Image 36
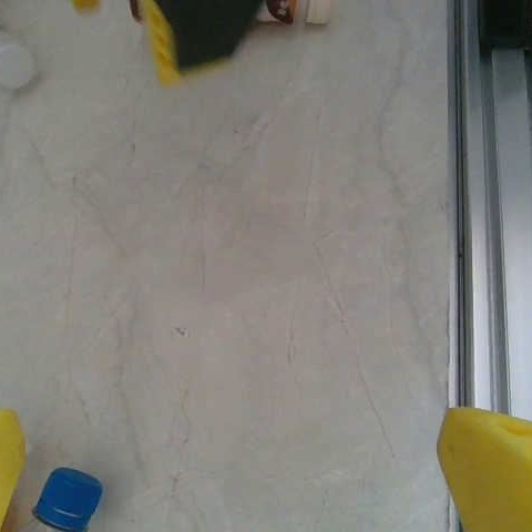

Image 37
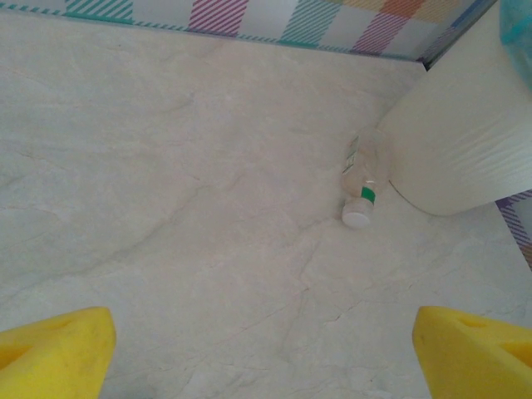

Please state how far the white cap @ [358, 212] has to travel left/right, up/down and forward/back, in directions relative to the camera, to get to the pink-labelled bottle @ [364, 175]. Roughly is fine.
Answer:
Right: 2 cm, then up: 5 cm, then forward: 3 cm
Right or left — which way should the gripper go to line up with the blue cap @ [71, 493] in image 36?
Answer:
Left
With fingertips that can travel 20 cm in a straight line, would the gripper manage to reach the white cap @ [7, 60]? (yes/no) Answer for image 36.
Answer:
No
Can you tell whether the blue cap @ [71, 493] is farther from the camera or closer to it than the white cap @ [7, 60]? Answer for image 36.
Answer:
Closer
